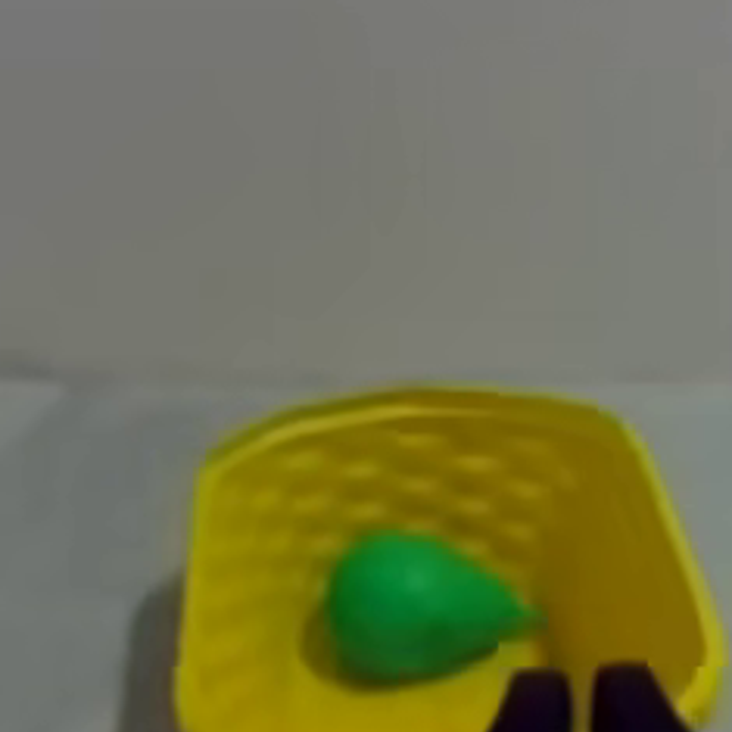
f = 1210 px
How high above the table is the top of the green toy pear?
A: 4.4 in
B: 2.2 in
B
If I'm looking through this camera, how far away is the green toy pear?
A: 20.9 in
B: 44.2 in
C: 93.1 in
A
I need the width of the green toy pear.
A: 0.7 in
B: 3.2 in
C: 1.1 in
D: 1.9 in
B
